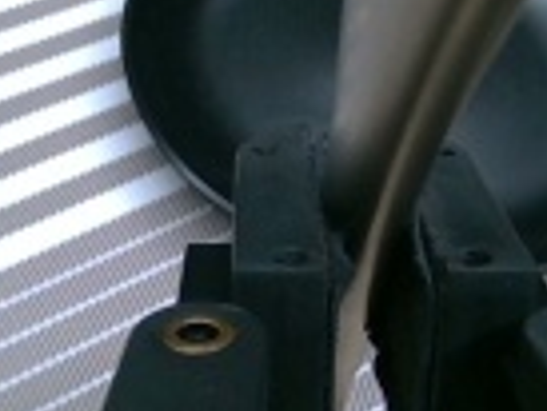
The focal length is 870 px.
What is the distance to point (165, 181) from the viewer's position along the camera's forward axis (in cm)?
30.8

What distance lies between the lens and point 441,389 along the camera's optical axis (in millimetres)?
82

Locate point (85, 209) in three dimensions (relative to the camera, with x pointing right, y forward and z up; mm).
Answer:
(-64, 298, -1)

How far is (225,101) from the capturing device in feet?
1.050

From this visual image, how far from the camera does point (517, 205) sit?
0.304m

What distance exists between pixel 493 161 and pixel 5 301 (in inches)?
6.95

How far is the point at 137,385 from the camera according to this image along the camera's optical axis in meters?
0.066

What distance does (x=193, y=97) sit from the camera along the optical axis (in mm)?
315

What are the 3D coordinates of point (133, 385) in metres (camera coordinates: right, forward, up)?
(-0.010, 0.066, -0.013)

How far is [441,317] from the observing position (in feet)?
0.261

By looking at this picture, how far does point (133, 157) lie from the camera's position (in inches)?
12.30

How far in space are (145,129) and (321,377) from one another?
249mm

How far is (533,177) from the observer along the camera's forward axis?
0.313 metres

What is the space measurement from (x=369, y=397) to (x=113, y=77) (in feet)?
0.510

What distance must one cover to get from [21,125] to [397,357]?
0.253 m

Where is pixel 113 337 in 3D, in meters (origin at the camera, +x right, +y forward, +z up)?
(-0.050, 0.273, -0.041)
